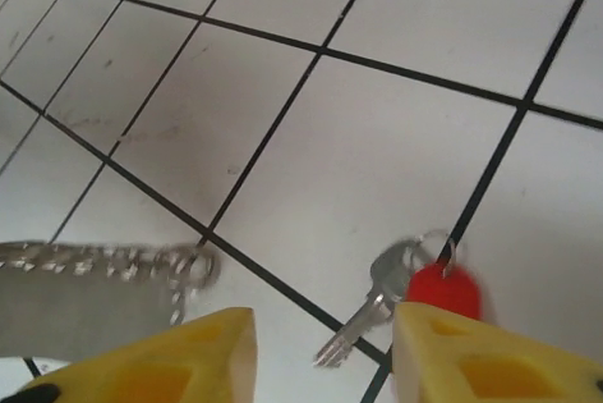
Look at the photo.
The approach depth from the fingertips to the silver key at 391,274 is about 7 centimetres.
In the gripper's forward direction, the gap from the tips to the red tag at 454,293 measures 5 centimetres.
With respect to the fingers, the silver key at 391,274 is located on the right.
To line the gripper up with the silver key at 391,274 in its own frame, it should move 3 centimetres right and 5 centimetres down.
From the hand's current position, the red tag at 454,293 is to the right.
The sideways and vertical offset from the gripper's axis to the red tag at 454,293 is 4 centimetres right and 4 centimetres down.
